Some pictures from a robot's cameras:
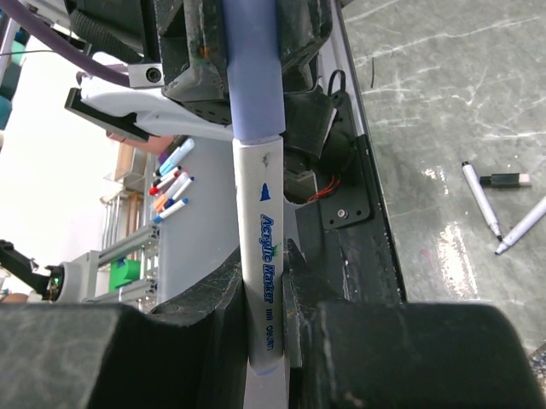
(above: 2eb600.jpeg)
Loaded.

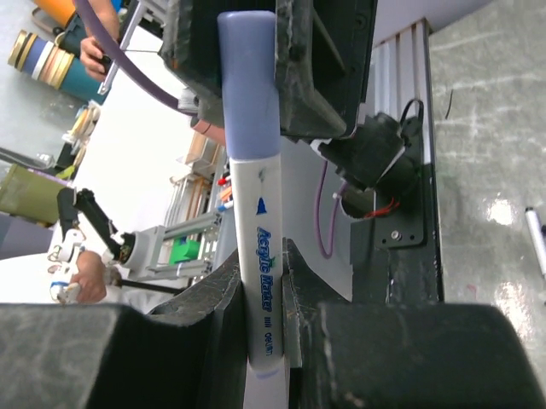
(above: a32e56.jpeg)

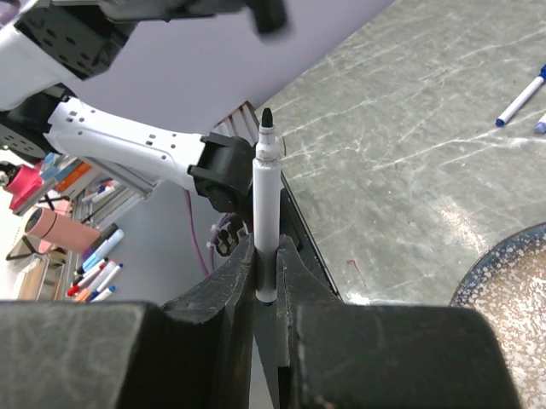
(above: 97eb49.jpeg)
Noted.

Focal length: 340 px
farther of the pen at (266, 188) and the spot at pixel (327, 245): the spot at pixel (327, 245)
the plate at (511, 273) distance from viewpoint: 31 cm
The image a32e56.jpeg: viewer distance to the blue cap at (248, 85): 7 cm
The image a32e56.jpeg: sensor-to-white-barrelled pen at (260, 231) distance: 9 cm
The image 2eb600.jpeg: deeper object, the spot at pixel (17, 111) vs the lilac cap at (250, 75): the spot at pixel (17, 111)
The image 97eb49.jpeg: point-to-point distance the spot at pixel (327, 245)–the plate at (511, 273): 20 cm
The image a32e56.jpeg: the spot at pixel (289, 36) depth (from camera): 7 cm
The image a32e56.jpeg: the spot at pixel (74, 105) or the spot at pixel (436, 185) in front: the spot at pixel (436, 185)
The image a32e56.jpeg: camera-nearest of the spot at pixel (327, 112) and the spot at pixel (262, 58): the spot at pixel (262, 58)
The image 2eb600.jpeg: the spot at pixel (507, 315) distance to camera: 30 cm
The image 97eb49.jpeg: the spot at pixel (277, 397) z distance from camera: 7 cm
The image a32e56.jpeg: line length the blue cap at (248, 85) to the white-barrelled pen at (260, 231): 4 cm
